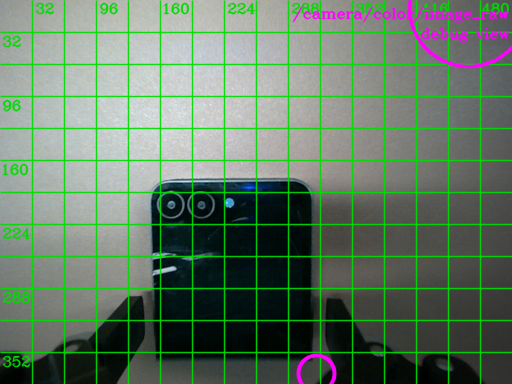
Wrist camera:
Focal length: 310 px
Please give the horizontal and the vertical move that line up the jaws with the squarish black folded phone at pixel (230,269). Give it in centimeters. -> 0.1 to the left; 2.9 up
